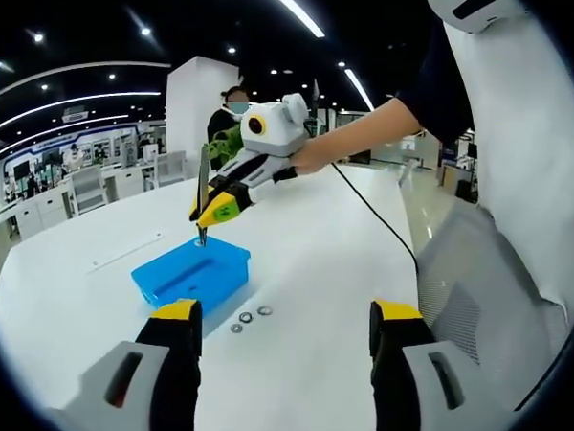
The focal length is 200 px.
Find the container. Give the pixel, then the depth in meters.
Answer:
(191, 274), 0.320 meters

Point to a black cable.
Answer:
(376, 213)

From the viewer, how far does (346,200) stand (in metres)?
0.757

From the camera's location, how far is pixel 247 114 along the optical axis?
229mm

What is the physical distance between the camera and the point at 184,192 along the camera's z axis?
0.860 meters

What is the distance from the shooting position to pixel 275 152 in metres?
0.243

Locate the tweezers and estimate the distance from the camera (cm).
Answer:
(202, 198), 20.5 cm

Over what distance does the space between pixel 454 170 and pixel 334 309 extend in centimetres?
593.4

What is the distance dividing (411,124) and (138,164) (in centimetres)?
329.1

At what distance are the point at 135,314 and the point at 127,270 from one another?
13.6 cm

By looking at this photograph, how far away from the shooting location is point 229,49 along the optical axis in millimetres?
2513

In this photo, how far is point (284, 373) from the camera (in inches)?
6.66

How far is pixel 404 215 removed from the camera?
620 mm

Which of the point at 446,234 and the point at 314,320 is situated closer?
the point at 314,320

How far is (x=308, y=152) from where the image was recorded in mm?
278

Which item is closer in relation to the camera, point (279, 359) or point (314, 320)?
point (279, 359)

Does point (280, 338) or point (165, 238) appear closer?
point (280, 338)

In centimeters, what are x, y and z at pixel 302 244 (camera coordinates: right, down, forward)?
(3.5, 6.4, 44.2)

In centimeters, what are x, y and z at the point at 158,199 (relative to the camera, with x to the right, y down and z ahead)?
(-56.5, -6.7, 75.6)

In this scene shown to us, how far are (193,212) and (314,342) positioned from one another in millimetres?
210
